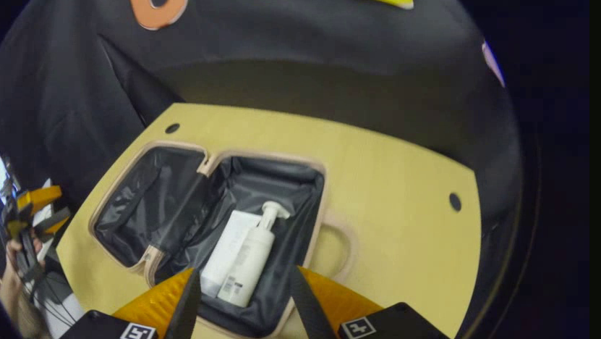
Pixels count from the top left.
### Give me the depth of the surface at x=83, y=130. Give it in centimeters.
54cm

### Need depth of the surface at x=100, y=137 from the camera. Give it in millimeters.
591mm

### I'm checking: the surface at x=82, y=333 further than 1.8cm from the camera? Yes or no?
yes

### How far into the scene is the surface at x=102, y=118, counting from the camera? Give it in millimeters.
547mm

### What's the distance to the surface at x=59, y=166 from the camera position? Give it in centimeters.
58cm

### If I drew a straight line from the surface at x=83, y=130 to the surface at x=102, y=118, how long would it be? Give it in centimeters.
10cm

